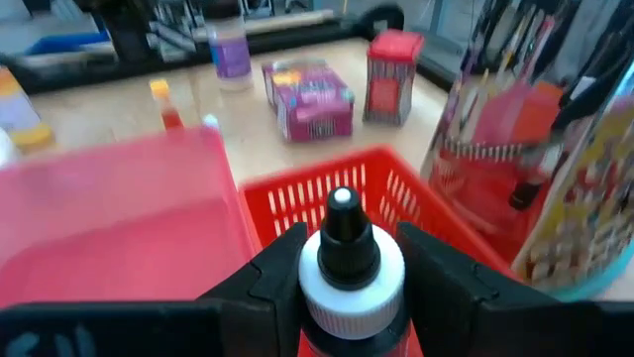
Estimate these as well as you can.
depth reading for the white collar seen at (322, 283): 3 inches
tiny bottle in frame: yep
